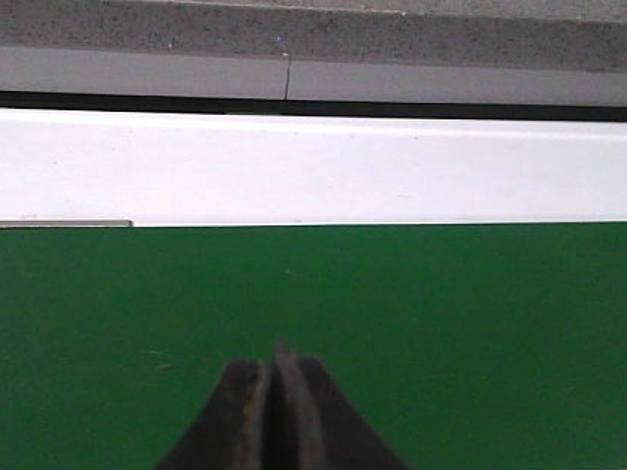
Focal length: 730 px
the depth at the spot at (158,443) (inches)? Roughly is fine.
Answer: ~12 in
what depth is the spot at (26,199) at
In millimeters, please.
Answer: ~484 mm
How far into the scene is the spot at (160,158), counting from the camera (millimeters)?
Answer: ~529 mm
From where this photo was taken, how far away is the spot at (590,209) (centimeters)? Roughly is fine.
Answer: ~55 cm
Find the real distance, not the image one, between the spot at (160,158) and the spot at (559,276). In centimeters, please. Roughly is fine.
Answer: ~28 cm
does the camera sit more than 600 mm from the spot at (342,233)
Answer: No
